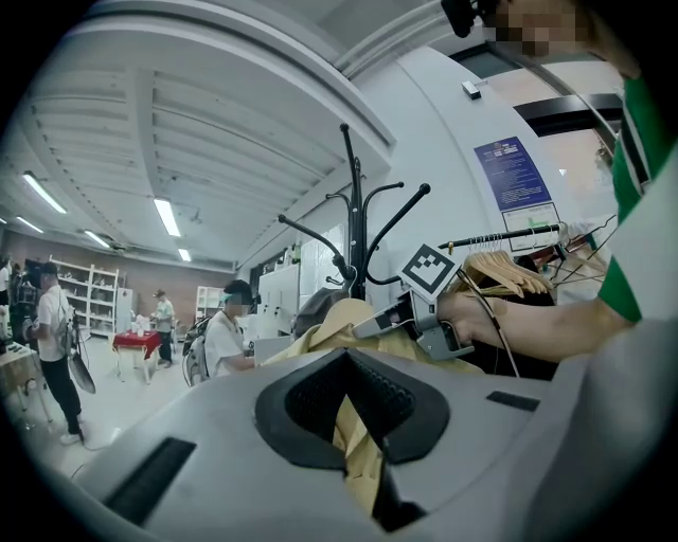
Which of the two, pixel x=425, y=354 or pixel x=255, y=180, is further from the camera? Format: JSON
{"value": "pixel x=255, y=180"}
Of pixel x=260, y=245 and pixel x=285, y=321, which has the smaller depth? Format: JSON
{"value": "pixel x=285, y=321"}
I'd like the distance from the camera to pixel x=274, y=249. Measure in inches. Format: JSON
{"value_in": 132.7}
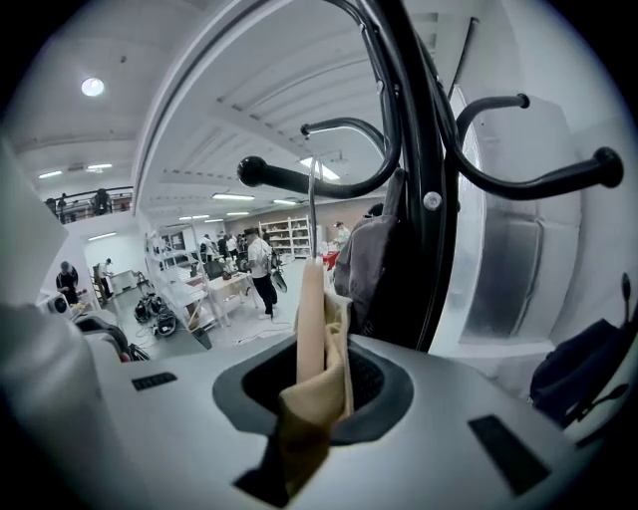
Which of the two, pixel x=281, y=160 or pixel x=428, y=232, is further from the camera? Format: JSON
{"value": "pixel x=281, y=160"}
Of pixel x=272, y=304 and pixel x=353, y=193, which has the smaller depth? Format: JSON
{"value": "pixel x=353, y=193"}
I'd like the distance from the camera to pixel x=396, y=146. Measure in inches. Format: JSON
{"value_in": 3.5}
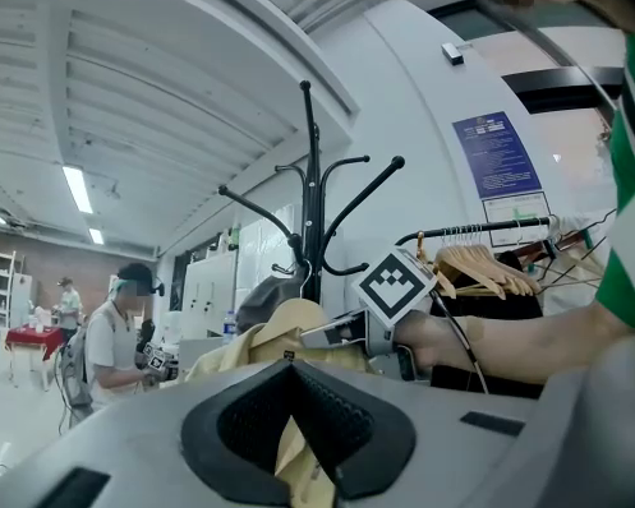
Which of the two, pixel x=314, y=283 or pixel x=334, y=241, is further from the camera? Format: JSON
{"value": "pixel x=334, y=241"}
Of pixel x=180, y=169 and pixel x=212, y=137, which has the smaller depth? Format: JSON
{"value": "pixel x=212, y=137"}
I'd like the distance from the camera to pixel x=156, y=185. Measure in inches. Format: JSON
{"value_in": 76.2}
